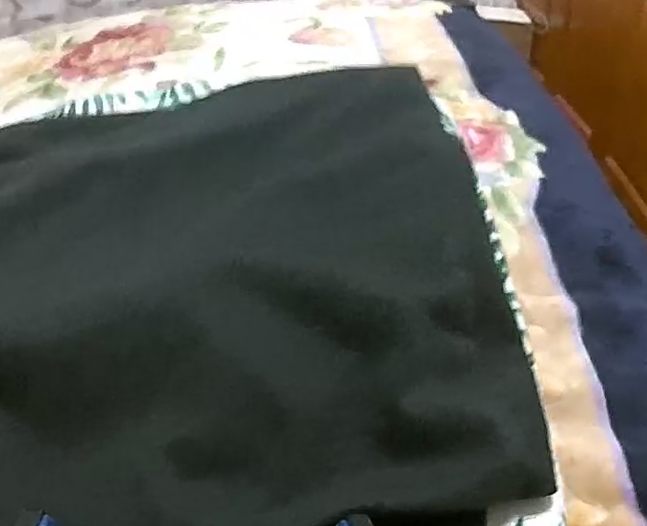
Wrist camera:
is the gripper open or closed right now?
open
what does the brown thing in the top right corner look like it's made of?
it looks like it's made of wood.
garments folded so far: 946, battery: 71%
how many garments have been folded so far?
946 garments have been folded so far.
Who's farther from the camera here, the black T-shirt near x=117, y=318 or the bed near x=557, y=355? Answer in a sentence.
Seen from the camera, of the black T-shirt near x=117, y=318 and the bed near x=557, y=355 the further one is the bed.
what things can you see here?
black cloth, floral bedding, navy fabric, brown wooden furniture
